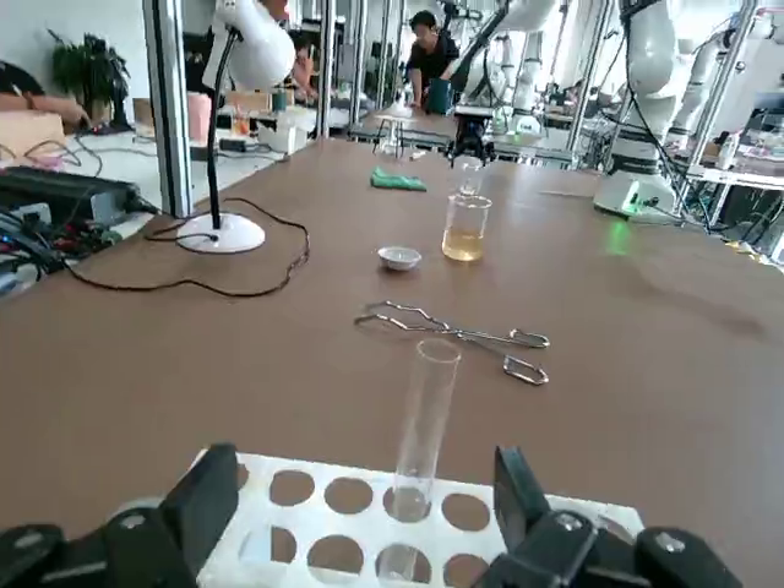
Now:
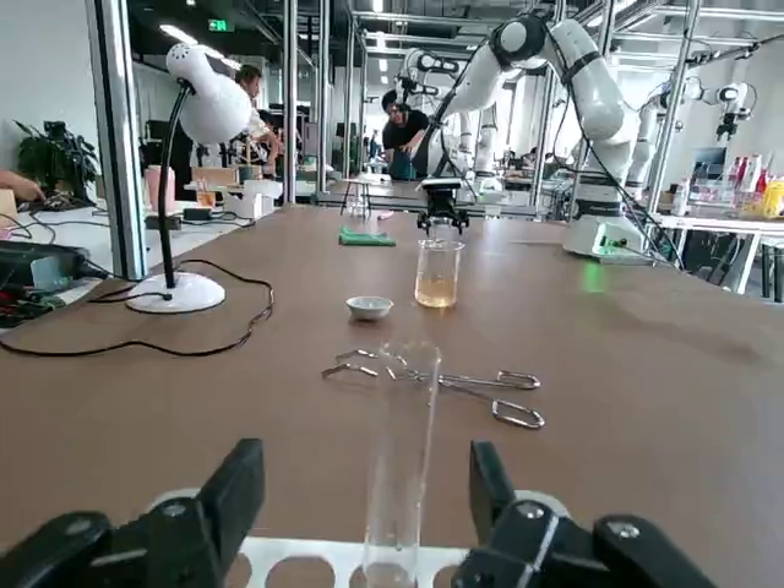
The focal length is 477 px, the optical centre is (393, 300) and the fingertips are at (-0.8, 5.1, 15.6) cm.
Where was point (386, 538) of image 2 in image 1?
[411, 472]
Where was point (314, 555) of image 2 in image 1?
[357, 478]
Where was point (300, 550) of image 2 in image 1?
[347, 473]
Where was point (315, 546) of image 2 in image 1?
[356, 472]
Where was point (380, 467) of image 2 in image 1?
[410, 425]
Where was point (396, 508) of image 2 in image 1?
[420, 450]
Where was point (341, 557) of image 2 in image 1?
[377, 481]
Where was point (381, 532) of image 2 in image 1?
[407, 468]
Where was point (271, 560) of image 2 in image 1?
[326, 479]
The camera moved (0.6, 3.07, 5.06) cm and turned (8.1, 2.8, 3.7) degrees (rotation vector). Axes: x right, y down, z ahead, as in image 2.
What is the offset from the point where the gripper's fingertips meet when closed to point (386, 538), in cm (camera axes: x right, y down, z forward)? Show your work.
In image 1: (411, 472)
Lens distortion: small
With the camera's turn undone = (411, 472) rotated by (-8.1, -2.8, -3.7) degrees = (402, 552)
Parallax in x = 402 - 386 = 16 px
Pixels from centre = 402 - 393 = 9 px
Depth = (focal length · move right - pixels from centre · move ahead) / parallax = (477 · 0.6 - 9 · 5.06) / 16 = (286.2 - 45.54) / 16 = 240.66 / 16 = 15.0 cm
Right of the camera = (x - centre x) · depth / focal length = (386 - 393) · 15.0 / 477 = -0.2 cm
Down from the camera = (y - centre y) · depth / focal length = (538 - 300) · 15.0 / 477 = 7.5 cm
From the fingertips = (right, down, depth) - fingertips = (-0.2, 7.5, 15.0) - (-0.8, 5.1, 15.6) = (0.6, 2.4, -0.6) cm
Would closing now pinch that exact spot? no
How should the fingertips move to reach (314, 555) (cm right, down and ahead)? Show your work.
In image 1: (357, 478)
Lens distortion: small
With the camera's turn undone = (357, 478) rotated by (-8.1, -2.8, -3.7) degrees = (345, 564)
Parallax in x = 345 - 314 = 31 px
Pixels from centre = 345 - 393 = -48 px
Depth = (focal length · move right - pixels from centre · move ahead) / parallax = (477 · 0.6 - (-48) · 5.06) / 31 = (286.2 - (-242.88)) / 31 = 529.08 / 31 = 17.1 cm
Right of the camera = (x - centre x) · depth / focal length = (314 - 393) · 17.1 / 477 = -2.8 cm
Down from the camera = (y - centre y) · depth / focal length = (555 - 300) · 17.1 / 477 = 9.1 cm
From the fingertips = (right, down, depth) - fingertips = (-2.8, 9.1, 17.1) - (-0.8, 5.1, 15.6) = (-2.0, 4.0, 1.5) cm
Would closing now pinch that exact spot? no
